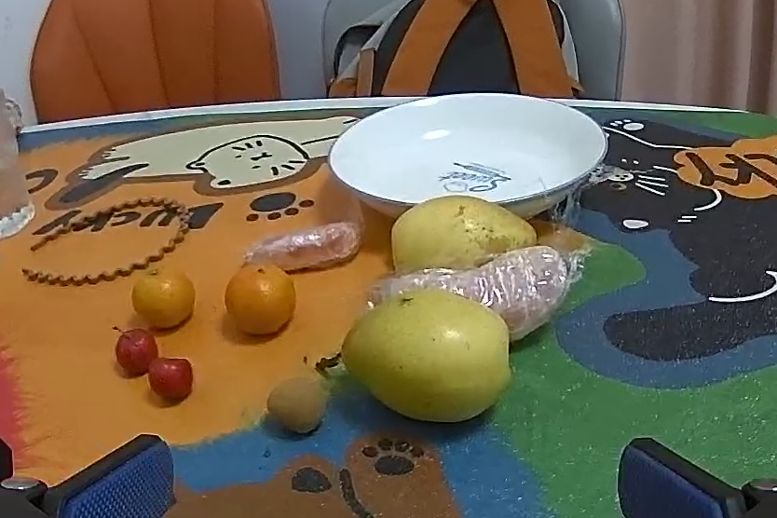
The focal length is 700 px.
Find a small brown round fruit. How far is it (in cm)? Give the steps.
Pixel: (297, 402)
Edges: (265, 404), (325, 404)
Span in the image = 325 - 265 = 60 px
True span ~ 3.0 cm
Distance from the camera = focal length * true span / span in the image = 700 * 3.0 / 60 = 35.0 cm
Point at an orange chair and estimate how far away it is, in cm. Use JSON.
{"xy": [157, 33], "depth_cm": 123.5}
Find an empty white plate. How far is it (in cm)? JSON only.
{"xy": [467, 154], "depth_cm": 56.0}
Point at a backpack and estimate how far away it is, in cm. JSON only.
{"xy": [467, 33], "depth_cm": 92.1}
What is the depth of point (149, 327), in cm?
42.4
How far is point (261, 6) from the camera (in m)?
1.18
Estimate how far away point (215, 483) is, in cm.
31.4
